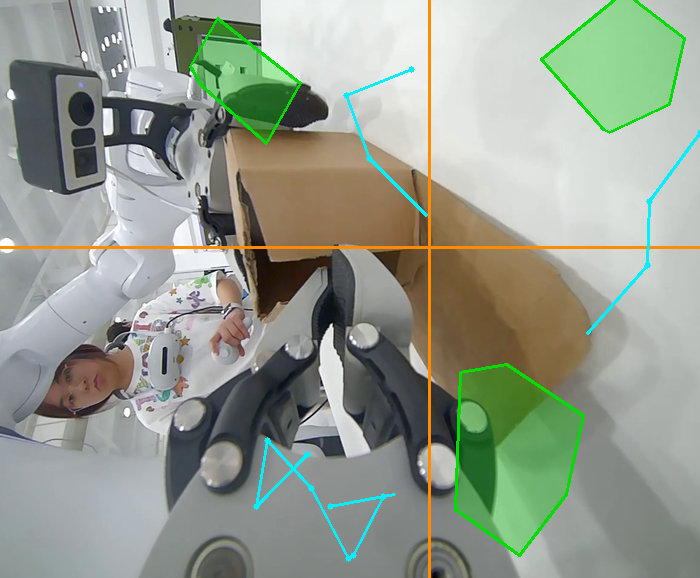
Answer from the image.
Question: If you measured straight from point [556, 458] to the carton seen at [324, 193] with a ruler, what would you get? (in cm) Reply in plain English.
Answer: 12.5cm

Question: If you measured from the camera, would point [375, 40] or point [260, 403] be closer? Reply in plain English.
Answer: The closer one is point [260, 403].

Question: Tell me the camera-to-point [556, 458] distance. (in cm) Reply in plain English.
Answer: 9.0cm, roughly.

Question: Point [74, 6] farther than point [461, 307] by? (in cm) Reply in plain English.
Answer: by 362.0cm

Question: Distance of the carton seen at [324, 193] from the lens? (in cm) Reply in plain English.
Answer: It's 12.0cm away.

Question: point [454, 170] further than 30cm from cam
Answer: no

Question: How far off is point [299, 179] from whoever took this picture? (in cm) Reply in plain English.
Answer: 11.6cm, roughly.

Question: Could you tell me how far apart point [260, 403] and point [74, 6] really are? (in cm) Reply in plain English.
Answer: Roughly 755.2cm in a straight line.

